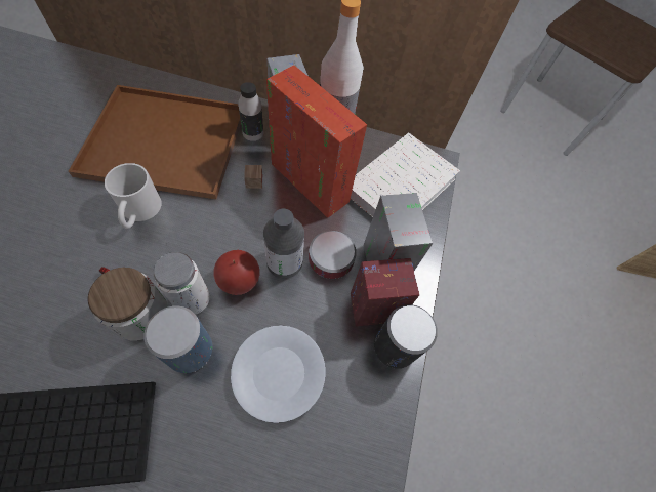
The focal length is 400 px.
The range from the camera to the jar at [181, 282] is 21.9 in.
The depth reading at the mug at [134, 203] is 27.2 in.
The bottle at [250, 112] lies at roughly 30.9 in from the camera.
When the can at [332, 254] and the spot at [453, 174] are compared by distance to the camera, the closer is the can at [332, 254].
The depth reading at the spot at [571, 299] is 62.6 in.
